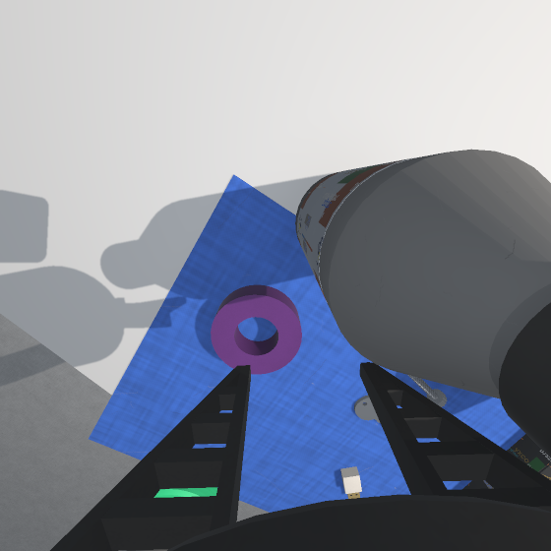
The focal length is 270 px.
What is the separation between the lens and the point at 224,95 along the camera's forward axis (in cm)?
16.0

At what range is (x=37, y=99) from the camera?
16.0cm

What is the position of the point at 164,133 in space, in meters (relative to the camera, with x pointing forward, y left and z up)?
(0.167, 0.069, 0.089)

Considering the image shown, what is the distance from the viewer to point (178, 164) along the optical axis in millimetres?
172

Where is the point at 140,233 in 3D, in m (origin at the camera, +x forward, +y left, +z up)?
(0.187, 0.095, 0.029)

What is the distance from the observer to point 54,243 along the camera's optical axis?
0.618 feet

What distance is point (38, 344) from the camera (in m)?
1.15

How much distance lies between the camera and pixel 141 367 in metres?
0.22

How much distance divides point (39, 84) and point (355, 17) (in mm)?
187

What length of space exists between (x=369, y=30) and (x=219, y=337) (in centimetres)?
21.1

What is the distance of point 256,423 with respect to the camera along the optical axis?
0.799 ft

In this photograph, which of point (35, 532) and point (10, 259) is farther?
point (35, 532)

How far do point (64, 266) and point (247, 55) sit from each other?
18.7 cm

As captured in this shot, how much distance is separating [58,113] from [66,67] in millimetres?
26

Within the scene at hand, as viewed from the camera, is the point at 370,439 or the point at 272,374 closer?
the point at 272,374

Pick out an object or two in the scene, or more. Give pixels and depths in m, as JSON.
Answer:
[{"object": "bottle", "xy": [442, 273], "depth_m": 0.050}, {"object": "USB stick", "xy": [351, 482], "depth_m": 0.257}, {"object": "bolt", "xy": [433, 394], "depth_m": 0.222}, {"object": "key", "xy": [365, 409], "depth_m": 0.236}]

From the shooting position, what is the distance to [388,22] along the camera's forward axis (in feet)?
0.49

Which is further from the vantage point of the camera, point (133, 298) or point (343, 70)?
point (133, 298)
